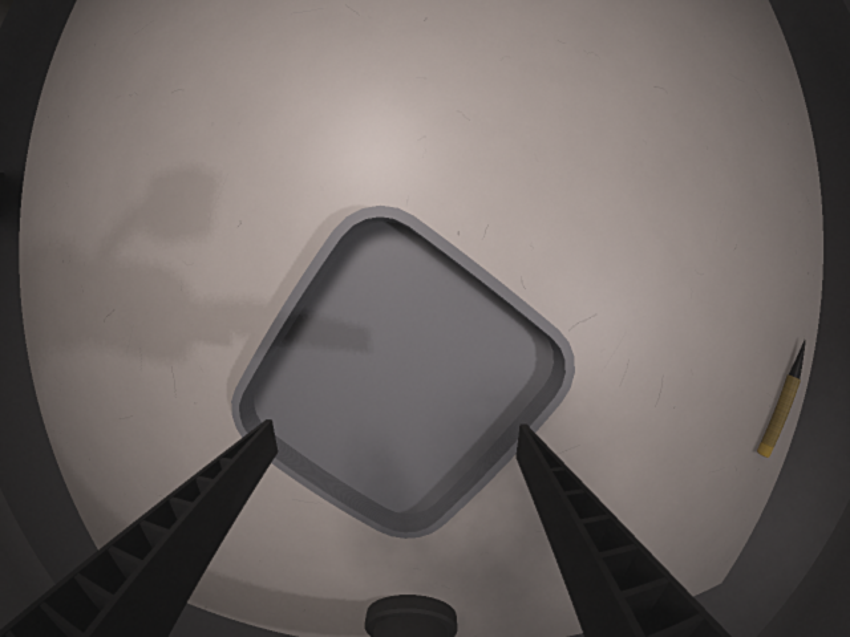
my fingertips and the marker @ [782, 406], less than 30 centimetres apart? Nope
Do you need to move left to be aligned with the point at [35, 254]? Yep
How should the TCP move vertically in its camera image, up or down, to point straight at the point at [529, 566]? Down
From fingertips to the tray @ [400, 374], what's the distance? Approximately 10 centimetres
